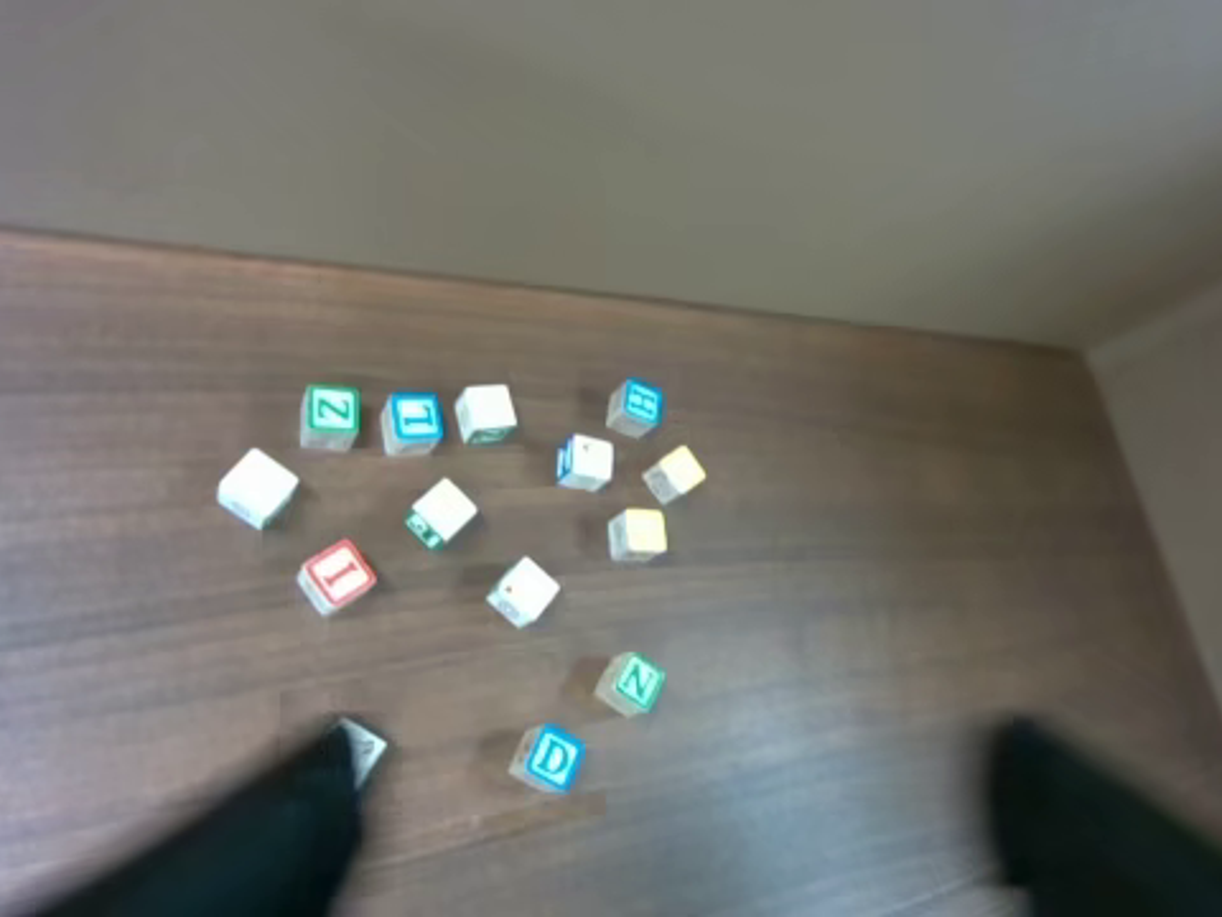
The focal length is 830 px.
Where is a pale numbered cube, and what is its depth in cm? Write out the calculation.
Pixel: (260, 482)
Opposite edges: (238, 516), (274, 461)
Size in pixels = √((274 − 238)² + (516 − 461)²) = 66 px
True size ≈ 3.6 cm
Distance from the camera = focal length × true size ÷ size in pixels = 830 × 3.6 ÷ 66 = 45.3 cm
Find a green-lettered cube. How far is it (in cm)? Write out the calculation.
Pixel: (327, 398)
Opposite edges: (330, 385), (330, 449)
Size in pixels = 449 − 385 = 64 px
True size ≈ 3.9 cm
Distance from the camera = focal length × true size ÷ size in pixels = 830 × 3.9 ÷ 64 = 50.6 cm
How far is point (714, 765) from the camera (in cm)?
57.8
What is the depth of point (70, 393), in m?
0.46
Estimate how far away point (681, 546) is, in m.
0.63
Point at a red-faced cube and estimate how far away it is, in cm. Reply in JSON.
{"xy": [334, 576], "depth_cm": 47.0}
